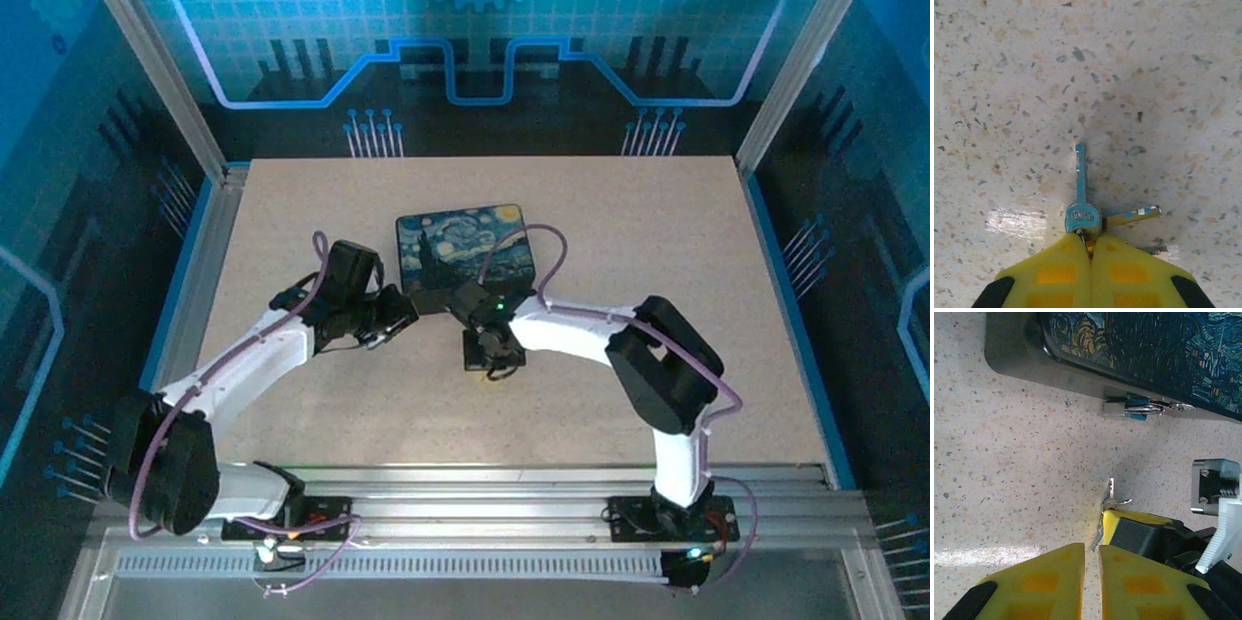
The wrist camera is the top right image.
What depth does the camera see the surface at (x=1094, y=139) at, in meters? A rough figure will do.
0.09 meters.
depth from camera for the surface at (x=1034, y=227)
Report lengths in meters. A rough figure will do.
0.10 meters.
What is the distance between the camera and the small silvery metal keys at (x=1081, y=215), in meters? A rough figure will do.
0.09 meters.
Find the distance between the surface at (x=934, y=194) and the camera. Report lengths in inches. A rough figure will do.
4 inches.
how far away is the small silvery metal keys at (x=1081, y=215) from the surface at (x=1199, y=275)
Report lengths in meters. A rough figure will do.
0.05 meters.
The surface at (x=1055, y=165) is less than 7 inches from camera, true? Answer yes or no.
Yes.
